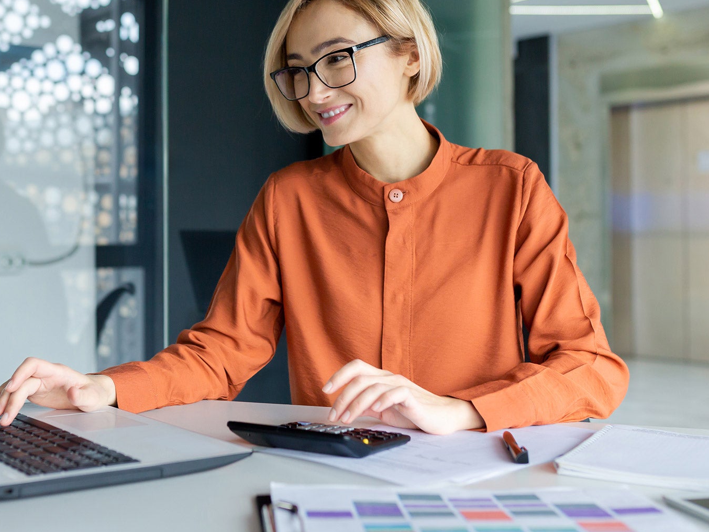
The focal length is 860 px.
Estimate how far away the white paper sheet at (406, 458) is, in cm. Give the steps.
Edges: (258, 450), (581, 442)
Real size: about 36.8 cm
Size in pixels = sqrt((581 - 258)^2 + (450 - 442)^2) = 323 px
Depth = focal length * real size / size in pixels = 860 * 36.8 / 323 = 98.0 cm
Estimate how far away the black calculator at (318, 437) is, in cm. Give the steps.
Edges: (227, 423), (406, 443)
Real size: about 20.9 cm
Size in pixels = sqrt((406 - 227)^2 + (443 - 423)^2) = 180 px
Depth = focal length * real size / size in pixels = 860 * 20.9 / 180 = 99.9 cm
